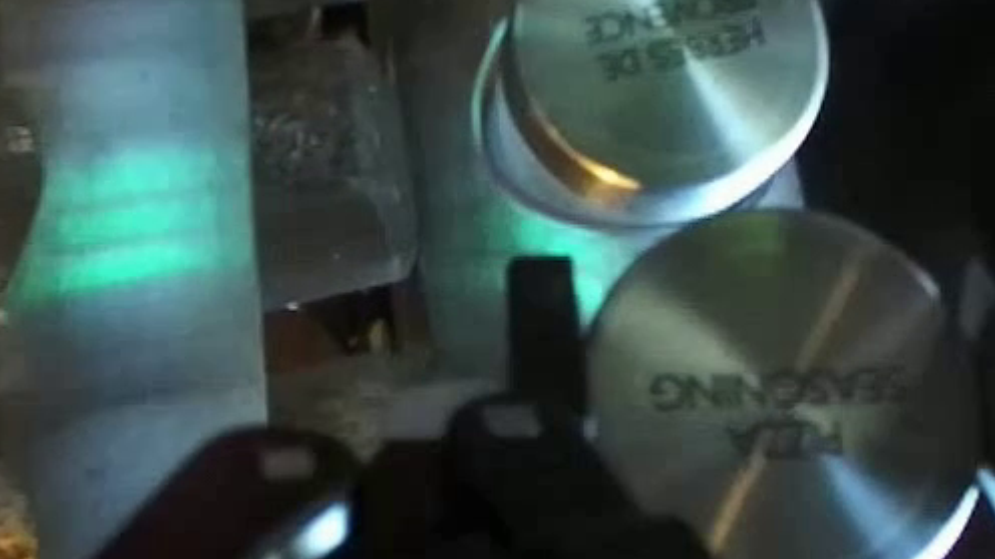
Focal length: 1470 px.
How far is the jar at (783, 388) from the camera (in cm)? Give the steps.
True size ~ 4.2 cm
Opposite edges: (647, 254), (945, 548)
Size in pixels = sqrt((945 - 647)**2 + (548 - 254)**2) = 419 px
Distance = focal length * true size / size in pixels = 1470 * 4.2 / 419 = 14.7 cm
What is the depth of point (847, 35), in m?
0.447
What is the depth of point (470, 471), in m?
0.119
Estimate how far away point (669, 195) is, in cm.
17.0
